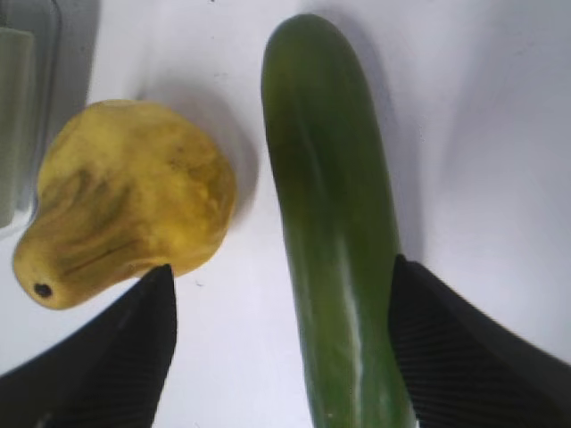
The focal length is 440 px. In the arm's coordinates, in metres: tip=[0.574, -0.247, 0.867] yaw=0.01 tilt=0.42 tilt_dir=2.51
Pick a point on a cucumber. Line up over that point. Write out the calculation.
Cucumber: at (330, 224)
Where the gripper would land: (312, 256)
Offset right in the picture ≈ 0.006 m
Offset up in the picture ≈ 0.013 m
Picture right, in the arm's axes = (cos(yaw), sin(yaw)) = (cos(0.01), sin(0.01)) = (1.000, 0.010)
Picture up, in the arm's axes = (-sin(yaw), cos(yaw)) = (-0.010, 1.000)
Move = offset right × picture right + offset up × picture up = 0.006 × (1.000, 0.010) + 0.013 × (-0.010, 1.000) = (0.006, 0.013) m
Goal = tip + move = (0.574, -0.247) + (0.006, 0.013) = (0.580, -0.234) m
Length of the move = √(0.006² + 0.013²) = 0.014 m
Lined up already (within 0.02 m)? 0.014 < 0.02, so yes
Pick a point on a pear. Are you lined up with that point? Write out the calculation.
Pear: at (135, 205)
Where the gripper would land: (312, 256)
Offset right in the picture ≈ -0.056 m
Offset up in the picture ≈ 0.019 m
Picture right, in the arm's axes = (cos(yaw), sin(yaw)) = (cos(0.01), sin(0.01)) = (1.000, 0.010)
Picture up, in the arm's axes = (-sin(yaw), cos(yaw)) = (-0.010, 1.000)
Move = offset right × picture right + offset up × picture up = -0.056 × (1.000, 0.010) + 0.019 × (-0.010, 1.000) = (-0.056, 0.018) m
Goal = tip + move = (0.574, -0.247) + (-0.056, 0.018) = (0.518, -0.229) m
Length of the move = √((-0.056)² + 0.018²) = 0.059 m
Lined up (within 0.02 m)? 0.059 ≥ 0.02, so no
